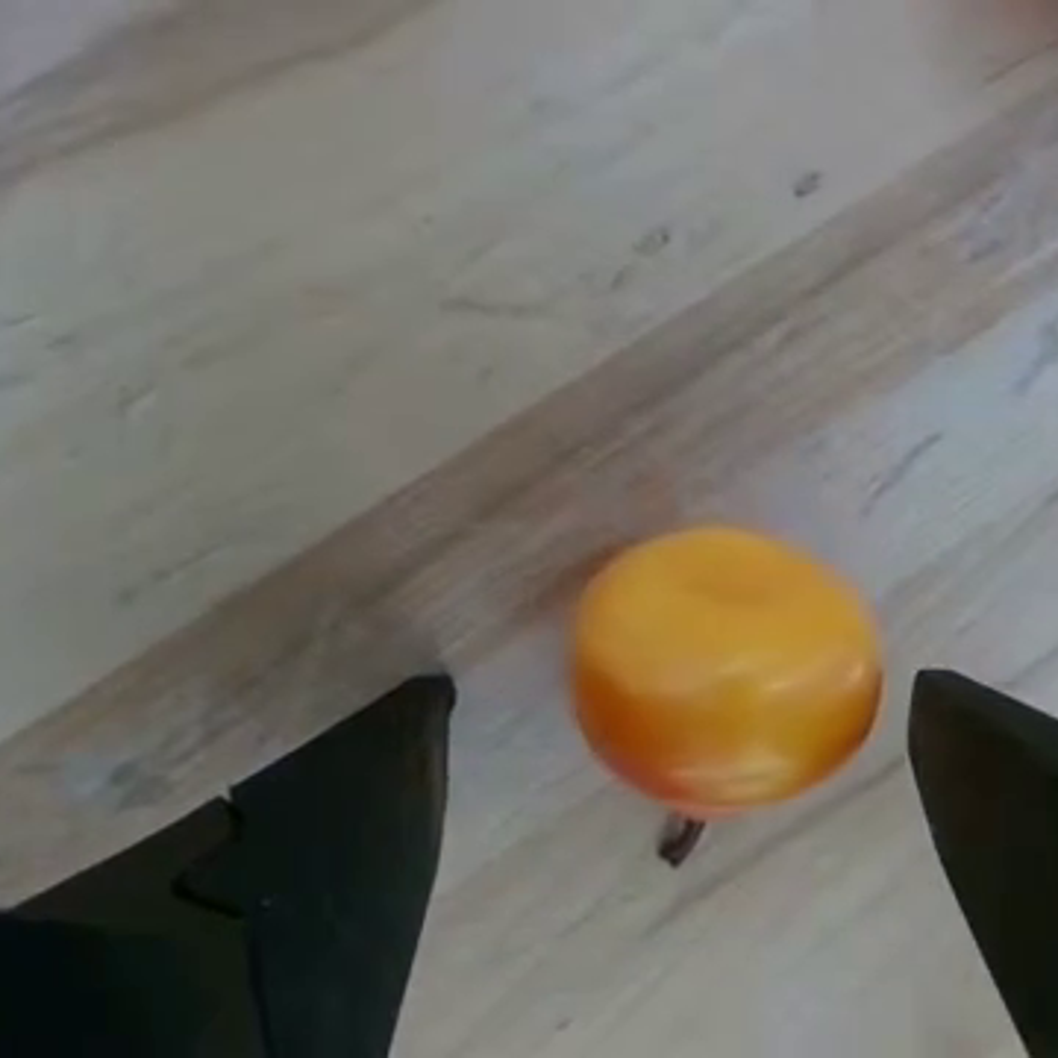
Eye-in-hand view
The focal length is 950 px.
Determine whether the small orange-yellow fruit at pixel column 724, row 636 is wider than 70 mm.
no

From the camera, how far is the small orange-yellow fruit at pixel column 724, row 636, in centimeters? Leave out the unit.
9

